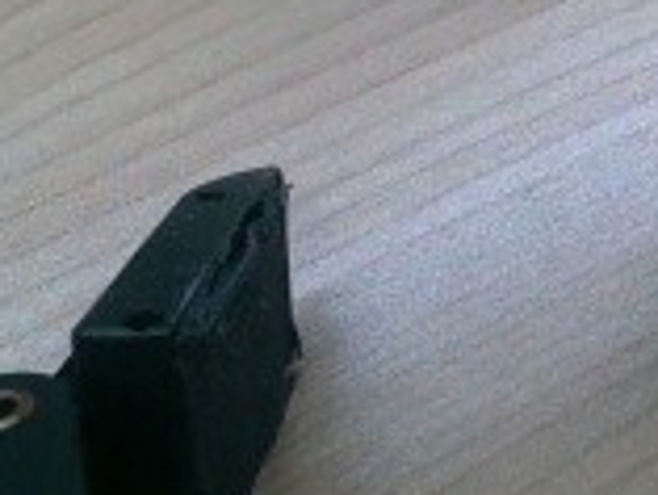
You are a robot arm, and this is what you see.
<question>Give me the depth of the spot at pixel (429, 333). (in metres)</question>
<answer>0.109</answer>
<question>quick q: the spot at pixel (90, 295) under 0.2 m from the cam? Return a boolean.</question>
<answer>true</answer>
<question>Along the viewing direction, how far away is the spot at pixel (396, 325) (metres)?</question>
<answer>0.111</answer>
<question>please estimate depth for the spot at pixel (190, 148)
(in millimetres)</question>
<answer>125</answer>
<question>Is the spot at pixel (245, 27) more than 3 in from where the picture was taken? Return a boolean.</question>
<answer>true</answer>
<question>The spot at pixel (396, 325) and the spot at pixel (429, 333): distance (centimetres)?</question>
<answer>0.4</answer>
